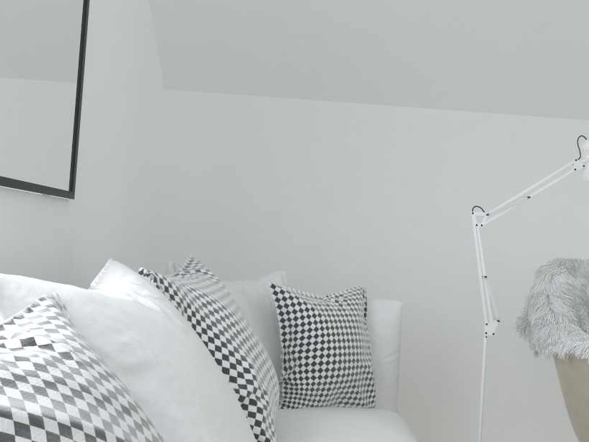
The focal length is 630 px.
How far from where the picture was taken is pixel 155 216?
9.68 ft

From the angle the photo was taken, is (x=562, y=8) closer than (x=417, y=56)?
Yes

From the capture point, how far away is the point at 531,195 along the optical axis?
6.99 feet

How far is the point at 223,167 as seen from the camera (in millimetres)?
2959

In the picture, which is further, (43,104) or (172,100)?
(172,100)

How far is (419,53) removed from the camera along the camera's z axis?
270 cm

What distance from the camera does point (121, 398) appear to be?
0.67 meters

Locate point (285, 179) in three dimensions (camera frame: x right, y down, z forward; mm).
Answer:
(-41, -192, 2961)

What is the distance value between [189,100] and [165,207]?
51 centimetres

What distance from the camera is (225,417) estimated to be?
3.31ft

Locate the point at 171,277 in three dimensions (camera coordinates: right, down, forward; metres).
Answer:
(-0.28, 0.13, 1.48)

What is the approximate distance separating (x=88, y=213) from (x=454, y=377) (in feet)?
6.05

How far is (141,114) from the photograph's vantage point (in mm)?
2571

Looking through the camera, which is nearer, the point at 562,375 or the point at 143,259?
the point at 562,375

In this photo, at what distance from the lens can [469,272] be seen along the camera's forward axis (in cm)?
295

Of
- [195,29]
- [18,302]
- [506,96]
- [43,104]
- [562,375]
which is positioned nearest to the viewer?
[18,302]

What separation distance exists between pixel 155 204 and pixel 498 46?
1661 millimetres

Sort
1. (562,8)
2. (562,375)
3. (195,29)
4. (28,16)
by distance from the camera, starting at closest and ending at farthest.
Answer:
(28,16), (562,375), (562,8), (195,29)

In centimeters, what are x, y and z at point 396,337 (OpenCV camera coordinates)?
(36, 41, 226)

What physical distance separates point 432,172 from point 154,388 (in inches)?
90.1

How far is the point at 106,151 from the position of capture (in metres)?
2.13

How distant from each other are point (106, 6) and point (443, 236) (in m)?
1.77

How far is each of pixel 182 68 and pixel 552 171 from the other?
178 centimetres
